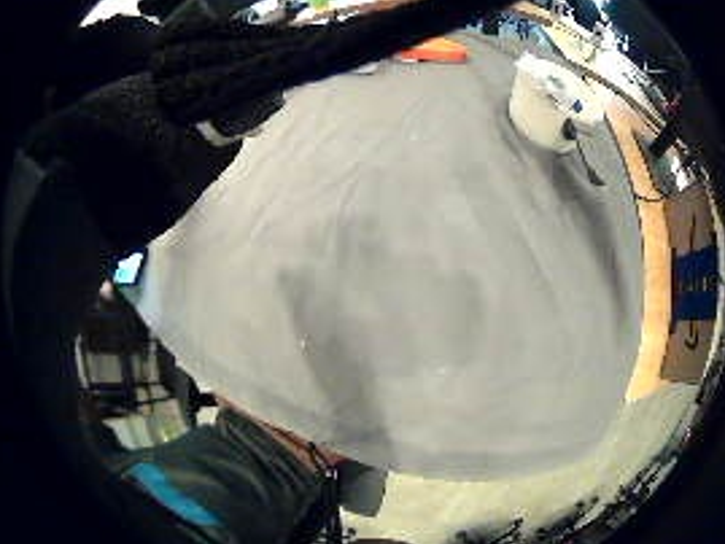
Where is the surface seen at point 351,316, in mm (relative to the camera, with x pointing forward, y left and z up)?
(213, 11, -46)

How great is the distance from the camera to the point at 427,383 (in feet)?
0.614

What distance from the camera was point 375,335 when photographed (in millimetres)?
205

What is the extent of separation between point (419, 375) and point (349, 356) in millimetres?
73

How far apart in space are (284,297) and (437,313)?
0.172m

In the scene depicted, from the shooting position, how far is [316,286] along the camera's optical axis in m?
0.229

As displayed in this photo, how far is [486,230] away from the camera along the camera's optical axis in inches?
7.89

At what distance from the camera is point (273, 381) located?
0.726 ft

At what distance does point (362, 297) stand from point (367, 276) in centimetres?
2.3

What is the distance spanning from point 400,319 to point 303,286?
4.46 inches

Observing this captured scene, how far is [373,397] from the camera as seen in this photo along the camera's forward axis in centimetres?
19.4

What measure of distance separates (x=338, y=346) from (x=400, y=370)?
0.068 m

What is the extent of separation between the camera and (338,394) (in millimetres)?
202

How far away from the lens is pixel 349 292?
0.717 ft

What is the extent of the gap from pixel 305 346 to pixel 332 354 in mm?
33

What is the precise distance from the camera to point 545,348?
0.168 m

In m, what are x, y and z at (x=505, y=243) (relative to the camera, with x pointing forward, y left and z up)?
(0.194, -0.153, 0.029)

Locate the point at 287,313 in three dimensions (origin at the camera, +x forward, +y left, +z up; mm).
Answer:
(233, 88, -49)
